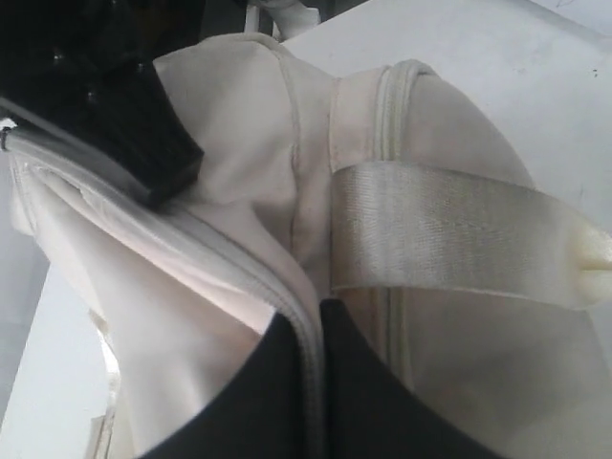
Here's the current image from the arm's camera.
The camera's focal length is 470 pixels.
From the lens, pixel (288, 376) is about 82 mm away.
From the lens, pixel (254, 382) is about 80 mm away.
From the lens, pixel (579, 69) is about 312 mm away.
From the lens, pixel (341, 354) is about 88 mm away.
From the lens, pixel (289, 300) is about 106 mm away.
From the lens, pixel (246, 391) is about 77 mm away.
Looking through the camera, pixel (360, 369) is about 83 mm away.
